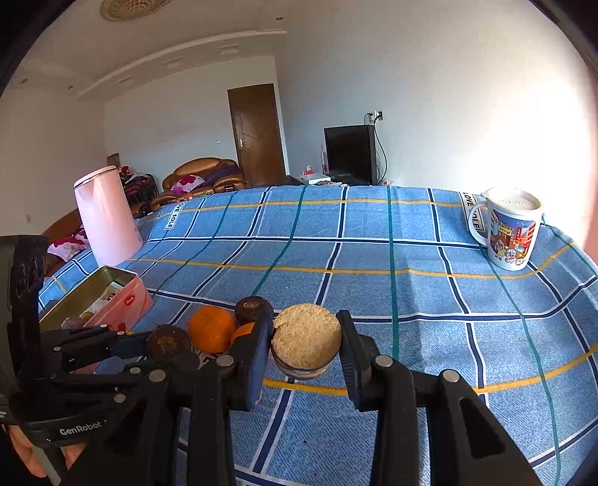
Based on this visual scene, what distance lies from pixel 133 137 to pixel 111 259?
14.390 ft

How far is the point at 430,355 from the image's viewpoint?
153 millimetres

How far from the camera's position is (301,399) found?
145 mm

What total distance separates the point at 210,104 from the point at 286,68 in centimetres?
151.4

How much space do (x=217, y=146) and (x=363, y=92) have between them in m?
3.141

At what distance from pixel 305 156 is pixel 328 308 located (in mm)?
3397

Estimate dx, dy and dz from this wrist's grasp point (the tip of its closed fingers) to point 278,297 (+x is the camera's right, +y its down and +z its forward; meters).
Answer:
(-0.027, 0.007, 0.124)

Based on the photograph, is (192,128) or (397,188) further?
(192,128)

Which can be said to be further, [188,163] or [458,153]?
[188,163]

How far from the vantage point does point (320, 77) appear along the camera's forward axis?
1.959 metres

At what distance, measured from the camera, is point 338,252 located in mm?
319

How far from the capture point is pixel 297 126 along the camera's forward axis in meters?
3.198

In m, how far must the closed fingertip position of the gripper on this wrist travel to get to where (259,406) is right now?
0.082

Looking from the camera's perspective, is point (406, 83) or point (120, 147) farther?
point (120, 147)

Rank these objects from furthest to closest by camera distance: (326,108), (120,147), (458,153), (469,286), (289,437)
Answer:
(120,147), (326,108), (458,153), (469,286), (289,437)

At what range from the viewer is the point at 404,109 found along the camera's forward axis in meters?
1.133

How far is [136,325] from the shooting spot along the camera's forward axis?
226mm

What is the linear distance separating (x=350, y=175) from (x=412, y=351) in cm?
179.5

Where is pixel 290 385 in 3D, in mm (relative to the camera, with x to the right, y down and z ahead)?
(-9, 98, 156)

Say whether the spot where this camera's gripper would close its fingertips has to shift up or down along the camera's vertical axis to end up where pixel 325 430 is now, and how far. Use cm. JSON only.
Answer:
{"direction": "down", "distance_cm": 7.9}

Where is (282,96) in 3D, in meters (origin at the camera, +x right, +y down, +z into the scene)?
(-0.356, -2.945, 3.434)

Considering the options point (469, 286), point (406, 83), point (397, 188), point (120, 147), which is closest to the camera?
point (469, 286)

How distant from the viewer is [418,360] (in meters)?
0.152

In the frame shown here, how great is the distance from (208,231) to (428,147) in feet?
4.204

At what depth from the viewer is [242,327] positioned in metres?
0.180

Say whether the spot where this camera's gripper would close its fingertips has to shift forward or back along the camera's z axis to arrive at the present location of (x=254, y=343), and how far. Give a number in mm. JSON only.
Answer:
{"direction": "back", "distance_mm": 41}

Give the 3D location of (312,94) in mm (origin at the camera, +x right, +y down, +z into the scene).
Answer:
(128, -2011, 2320)
